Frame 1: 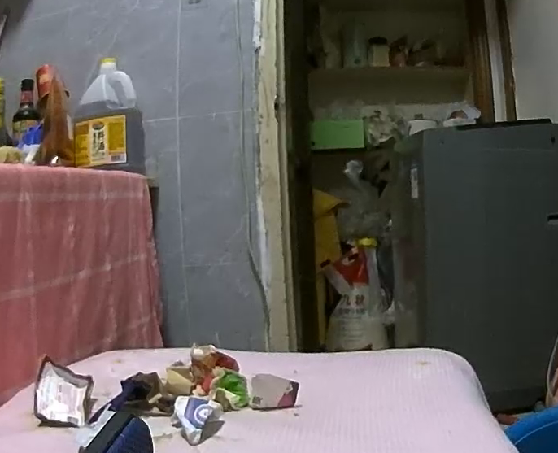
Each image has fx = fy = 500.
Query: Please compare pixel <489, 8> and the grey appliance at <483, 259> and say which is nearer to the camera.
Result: The grey appliance at <483, 259>
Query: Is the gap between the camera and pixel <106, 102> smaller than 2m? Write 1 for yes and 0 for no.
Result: 1
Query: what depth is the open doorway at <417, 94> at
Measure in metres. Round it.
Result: 2.2m
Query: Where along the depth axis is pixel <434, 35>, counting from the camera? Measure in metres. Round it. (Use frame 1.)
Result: 2.1m
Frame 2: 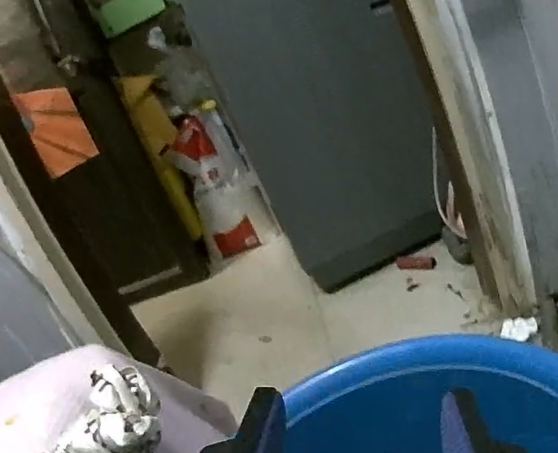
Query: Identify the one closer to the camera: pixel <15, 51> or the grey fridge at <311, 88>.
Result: The grey fridge at <311, 88>
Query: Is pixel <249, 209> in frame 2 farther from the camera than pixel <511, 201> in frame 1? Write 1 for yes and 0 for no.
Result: 1
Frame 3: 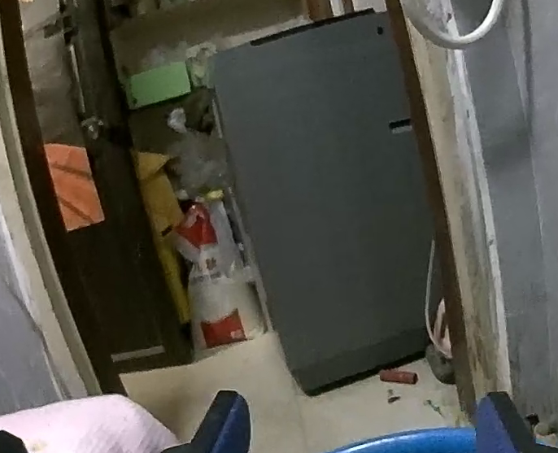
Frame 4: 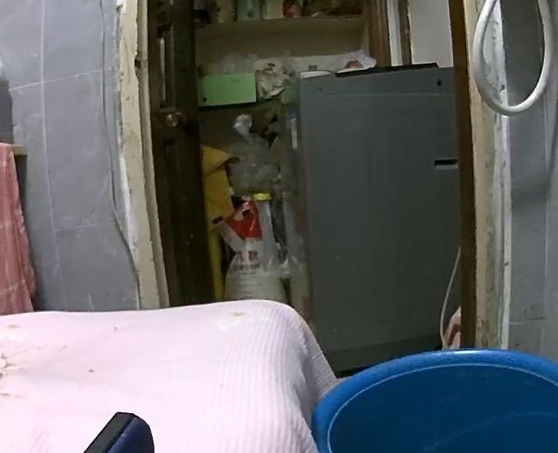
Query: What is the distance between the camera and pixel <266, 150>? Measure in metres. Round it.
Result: 1.9m
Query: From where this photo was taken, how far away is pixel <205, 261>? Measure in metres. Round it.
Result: 1.8m
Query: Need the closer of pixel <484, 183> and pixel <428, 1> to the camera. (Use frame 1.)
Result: Pixel <484, 183>
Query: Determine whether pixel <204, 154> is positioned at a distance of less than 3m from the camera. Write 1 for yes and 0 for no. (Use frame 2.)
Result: 1
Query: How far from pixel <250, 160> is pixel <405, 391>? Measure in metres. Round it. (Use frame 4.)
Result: 1.5m
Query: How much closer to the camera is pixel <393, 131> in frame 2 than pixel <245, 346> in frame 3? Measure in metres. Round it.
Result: 0.5m
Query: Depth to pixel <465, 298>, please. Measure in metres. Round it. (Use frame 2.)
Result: 1.0m
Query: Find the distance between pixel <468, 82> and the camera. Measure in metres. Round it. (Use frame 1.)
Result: 2.1m
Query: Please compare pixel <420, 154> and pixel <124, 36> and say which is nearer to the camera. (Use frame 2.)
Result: Pixel <420, 154>
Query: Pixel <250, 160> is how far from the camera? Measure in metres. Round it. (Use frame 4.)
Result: 2.0m
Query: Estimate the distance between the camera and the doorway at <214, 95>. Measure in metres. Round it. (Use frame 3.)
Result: 1.1m
